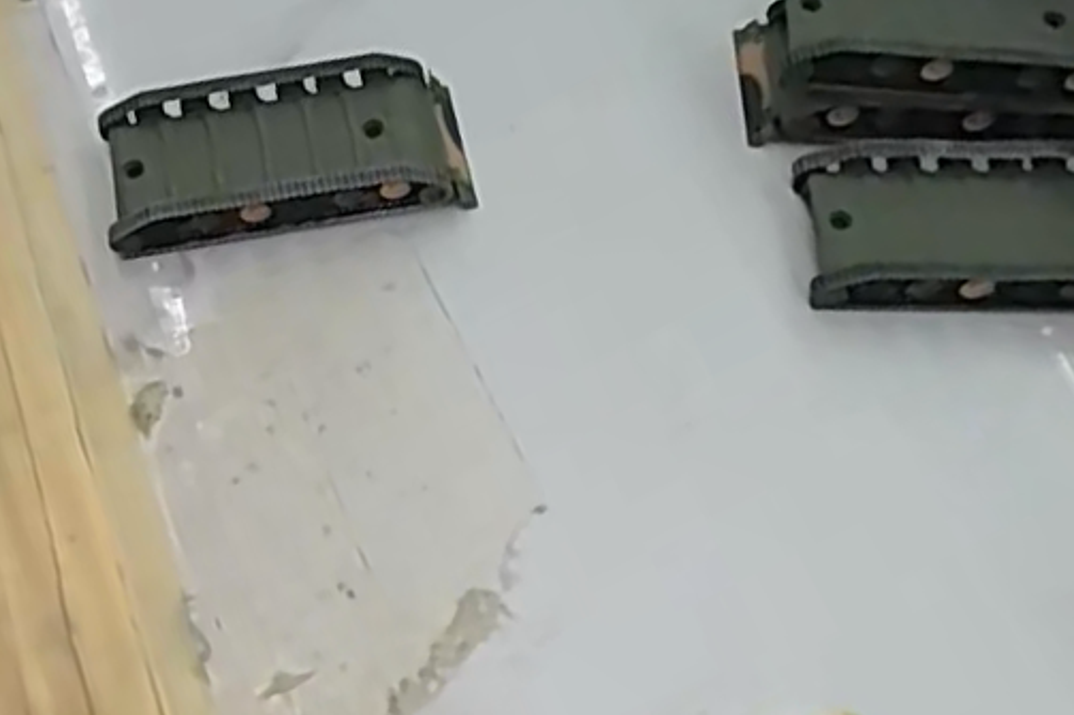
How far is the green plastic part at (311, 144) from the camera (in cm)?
33.5
